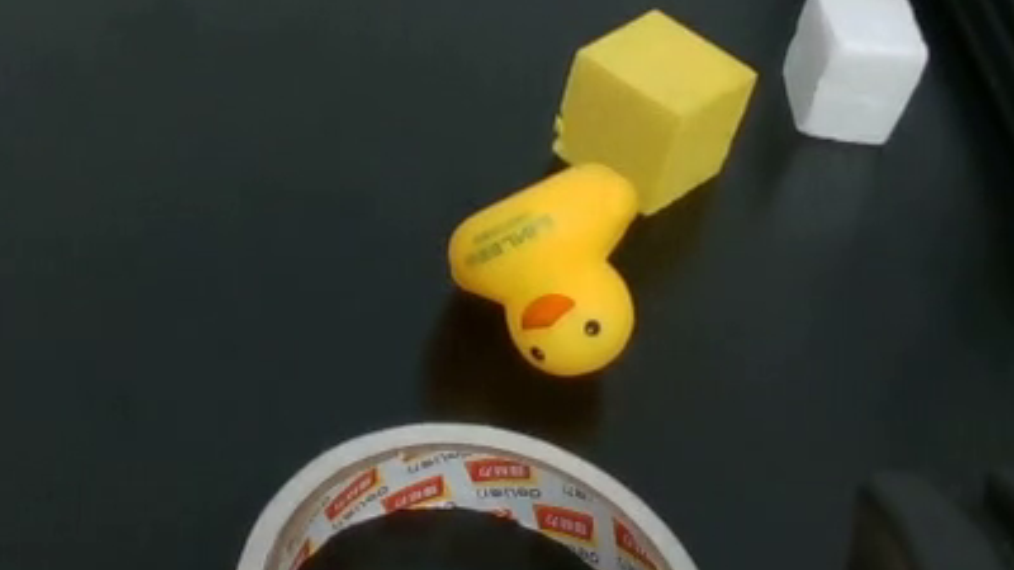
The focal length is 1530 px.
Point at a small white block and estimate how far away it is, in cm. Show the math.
Position in the image: (855, 57)
Edge pixels: (788, 47), (919, 80)
Size in pixels = sqrt((919 - 788)^2 + (80 - 47)^2) = 135 px
True size: about 4.2 cm
Distance = focal length * true size / size in pixels = 1530 * 4.2 / 135 = 47.6 cm
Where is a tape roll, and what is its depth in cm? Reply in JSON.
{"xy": [490, 469], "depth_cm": 32.7}
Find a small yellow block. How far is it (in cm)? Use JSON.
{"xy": [652, 102], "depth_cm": 40.8}
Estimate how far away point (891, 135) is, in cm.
47.8
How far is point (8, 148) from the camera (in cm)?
40.9
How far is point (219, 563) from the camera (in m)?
0.318
